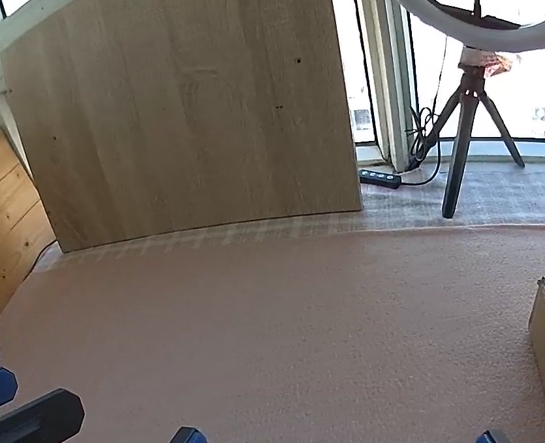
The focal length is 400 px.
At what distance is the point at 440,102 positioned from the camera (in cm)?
51.3

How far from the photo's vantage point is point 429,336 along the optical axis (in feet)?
1.08

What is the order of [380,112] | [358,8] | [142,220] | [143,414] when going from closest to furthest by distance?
[143,414] → [358,8] → [380,112] → [142,220]

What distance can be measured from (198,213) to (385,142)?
295 millimetres

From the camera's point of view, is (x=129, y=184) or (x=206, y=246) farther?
(x=129, y=184)

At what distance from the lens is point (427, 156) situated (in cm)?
58.6

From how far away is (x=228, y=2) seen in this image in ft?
1.50

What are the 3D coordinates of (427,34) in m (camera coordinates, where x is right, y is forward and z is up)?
(0.205, 0.515, 0.286)

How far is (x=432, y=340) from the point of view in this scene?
1.063ft

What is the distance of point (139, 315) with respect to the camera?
1.558 feet

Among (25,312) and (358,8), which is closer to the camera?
(358,8)

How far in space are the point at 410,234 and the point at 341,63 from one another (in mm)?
223

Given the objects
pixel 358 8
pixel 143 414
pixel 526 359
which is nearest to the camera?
pixel 526 359

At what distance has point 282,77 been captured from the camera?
0.48 m

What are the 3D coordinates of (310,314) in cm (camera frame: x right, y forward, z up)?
(3.7, 39.4, -9.2)

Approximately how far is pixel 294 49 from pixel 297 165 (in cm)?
15.2

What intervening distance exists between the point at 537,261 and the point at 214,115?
43.0 cm

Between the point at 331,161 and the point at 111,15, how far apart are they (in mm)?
384

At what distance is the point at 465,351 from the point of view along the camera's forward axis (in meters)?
0.30

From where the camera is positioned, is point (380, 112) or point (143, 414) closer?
point (143, 414)

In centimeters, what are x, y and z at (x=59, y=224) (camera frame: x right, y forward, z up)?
(-39.4, 67.8, 1.7)

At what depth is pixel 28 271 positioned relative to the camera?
696 millimetres

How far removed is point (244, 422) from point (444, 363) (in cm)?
18.0
